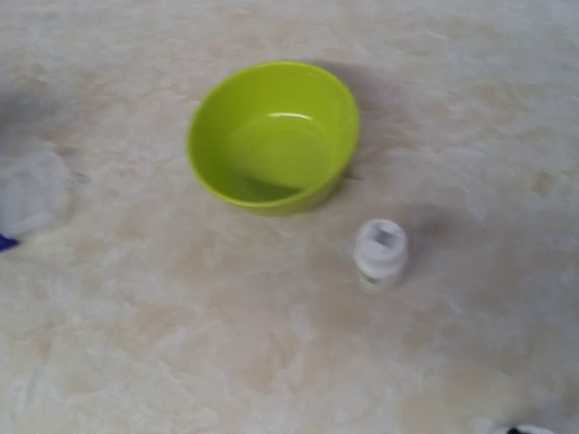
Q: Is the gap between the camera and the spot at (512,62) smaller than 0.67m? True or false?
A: true
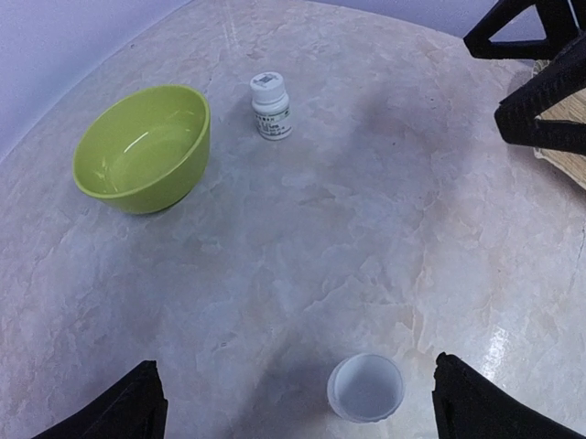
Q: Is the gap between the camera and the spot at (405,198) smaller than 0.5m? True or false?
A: true
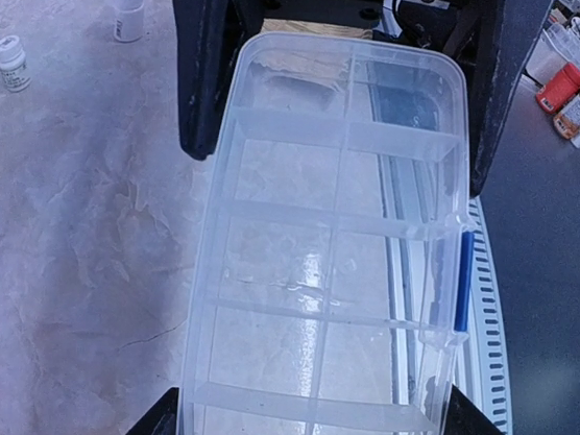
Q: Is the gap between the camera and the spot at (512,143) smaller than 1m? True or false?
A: true
